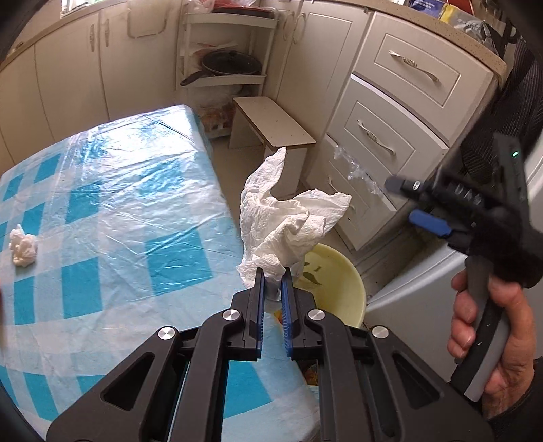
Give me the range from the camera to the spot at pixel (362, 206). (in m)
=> 0.571 m
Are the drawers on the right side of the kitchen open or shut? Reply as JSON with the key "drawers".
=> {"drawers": "shut"}
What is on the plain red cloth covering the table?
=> The tablecloth is actually patterned blue and white, not plain red, and a small crumpled white piece lies on it at the left.
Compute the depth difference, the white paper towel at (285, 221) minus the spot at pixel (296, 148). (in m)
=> -0.517 m
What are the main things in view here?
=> There is a table with a patterned cloth, crumpled white paper, a yellow container, a small bench, a dark pan on a shelf, white cupboards and drawers, and a hand holding a black tool.
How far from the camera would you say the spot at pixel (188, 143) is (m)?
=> 0.263 m
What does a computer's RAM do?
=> Holds data temporarily while programs run
